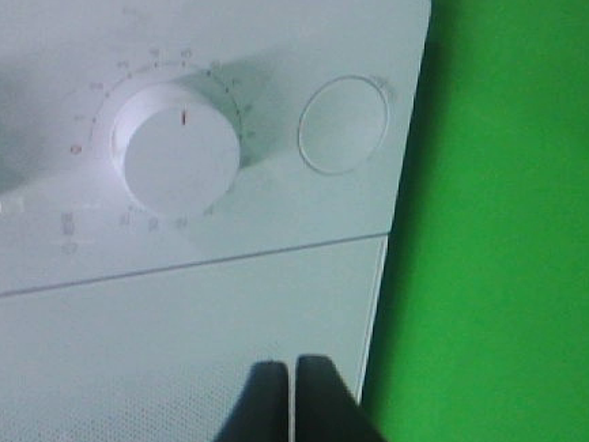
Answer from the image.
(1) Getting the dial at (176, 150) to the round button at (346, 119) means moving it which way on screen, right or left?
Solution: right
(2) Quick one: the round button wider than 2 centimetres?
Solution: yes
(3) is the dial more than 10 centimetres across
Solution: no
